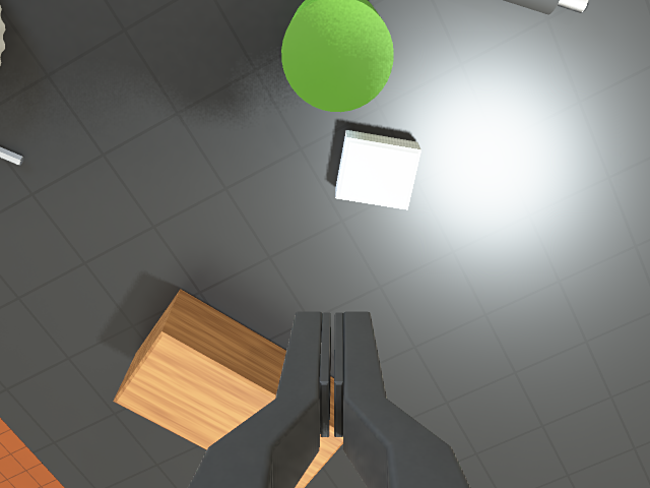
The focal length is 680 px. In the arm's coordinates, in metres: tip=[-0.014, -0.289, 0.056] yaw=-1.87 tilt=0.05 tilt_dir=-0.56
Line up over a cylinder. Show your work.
Cylinder: pixel (337, 54)
Spot straight below the gripper: (332, 186)
Gap right in the image: about 0.001 m
Gap up in the image: about 0.054 m
Image right, in the arm's axes = (cos(yaw), sin(yaw)) = (cos(-1.87), sin(-1.87)) = (-0.295, -0.956)
Image up, in the arm's axes = (-sin(yaw), cos(yaw)) = (0.956, -0.295)
Move = gap right * image right + gap up * image up = 0.001 * (-0.295, -0.956) + 0.054 * (0.956, -0.295) = (0.051, -0.017) m
Target = tip + move = (-0.014, -0.289) + (0.051, -0.017) = (0.037, -0.306) m
Length of the move = sqrt(0.051^2 + (-0.017)^2) = 0.054 m
Already lined up (within 0.02 m)? 0.054 >= 0.02, so no
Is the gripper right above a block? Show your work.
Block: pixel (377, 170)
Spot straight below the gripper: (332, 186)
Gap right in the image: about 0.016 m
Gap up in the image: about 0.010 m
Image right, in the arm's axes = (cos(yaw), sin(yaw)) = (cos(-1.87), sin(-1.87)) = (-0.295, -0.956)
Image up, in the arm's axes = (-sin(yaw), cos(yaw)) = (0.956, -0.295)
Move = gap right * image right + gap up * image up = 0.016 * (-0.295, -0.956) + 0.010 * (0.956, -0.295) = (0.005, -0.018) m
Target = tip + move = (-0.014, -0.289) + (0.005, -0.018) = (-0.009, -0.307) m
Length of the move = sqrt(0.005^2 + (-0.018)^2) = 0.019 m
Lined up (within 0.02 m)? 0.019 < 0.02, so yes
